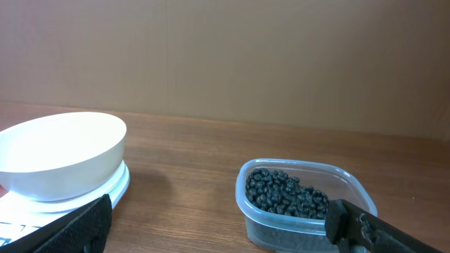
- Does dragging the bowl located at x=61, y=148 rightward take it away from the middle of the image?
= no
- If air were blown at the bowl located at x=61, y=148 from the outside inward toward the photo's middle, which way would the bowl located at x=61, y=148 be pushed, right or left?
= right
